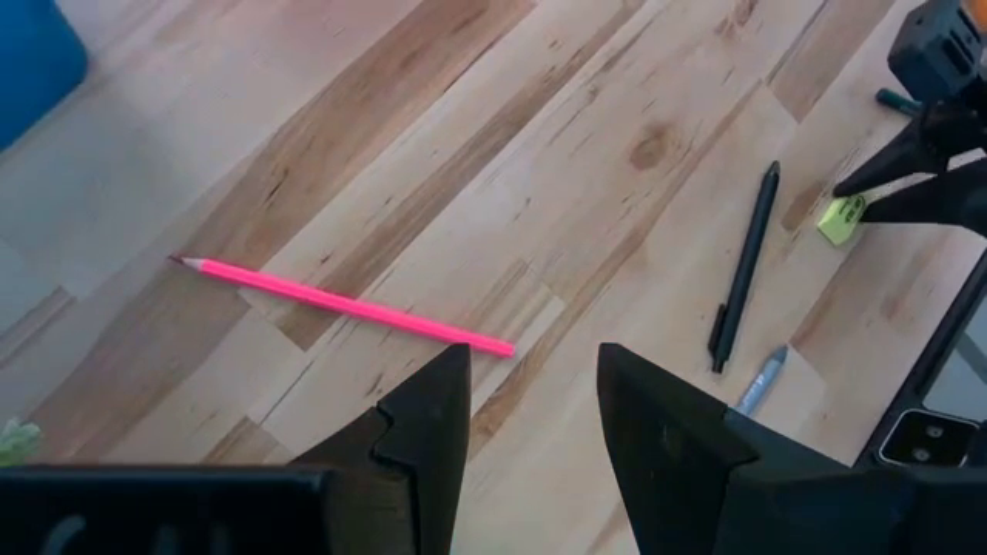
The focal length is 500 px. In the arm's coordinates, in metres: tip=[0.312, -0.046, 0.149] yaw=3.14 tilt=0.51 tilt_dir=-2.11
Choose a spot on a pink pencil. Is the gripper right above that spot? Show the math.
Pink pencil: at (249, 278)
Where the gripper would land: (433, 344)
Offset right in the image ≈ -0.091 m
Offset up in the image ≈ 0.034 m
Image right, in the arm's axes = (cos(yaw), sin(yaw)) = (cos(3.14), sin(3.14)) = (-1.000, 0.002)
Image up, in the arm's axes = (-sin(yaw), cos(yaw)) = (-0.002, -1.000)
Move = offset right · image right + offset up · image up = -0.091 · (-1.000, 0.002) + 0.034 · (-0.002, -1.000) = (0.091, -0.034) m
Target = tip + move = (0.312, -0.046) + (0.091, -0.034) = (0.403, -0.080) m
Length of the move = √(0.091² + (-0.034)²) = 0.097 m
Lined up (within 0.02 m)? 0.097 ≥ 0.02, so no
